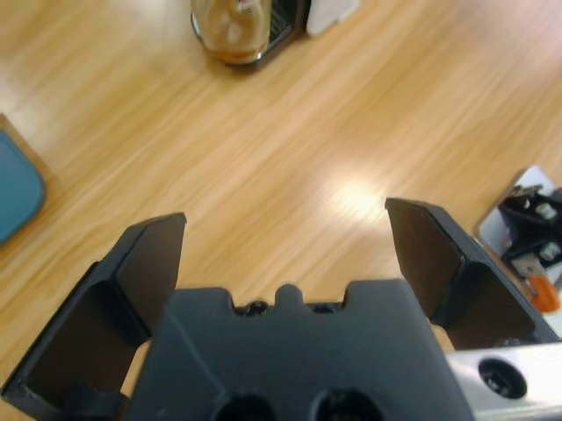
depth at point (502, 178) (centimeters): 30
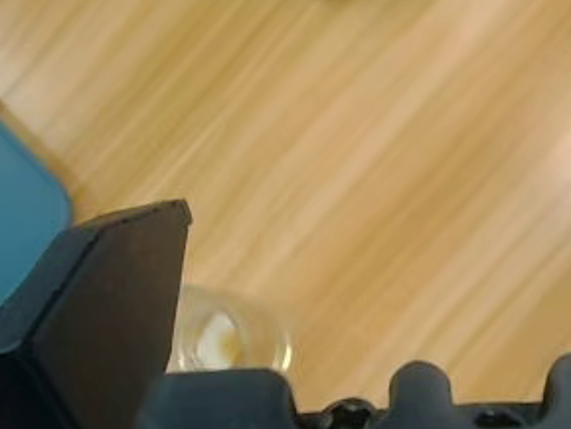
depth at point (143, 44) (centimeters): 40
